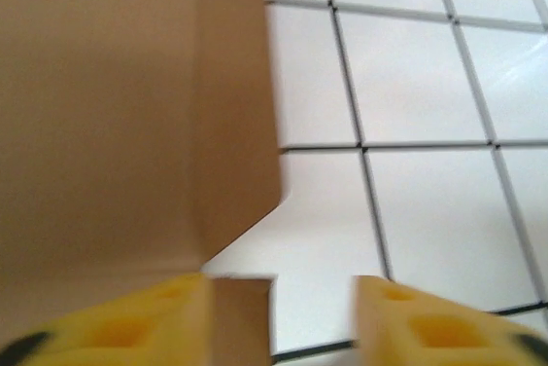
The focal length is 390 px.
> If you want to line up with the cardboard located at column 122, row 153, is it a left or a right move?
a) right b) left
b)
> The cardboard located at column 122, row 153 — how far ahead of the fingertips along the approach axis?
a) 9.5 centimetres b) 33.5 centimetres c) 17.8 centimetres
a)
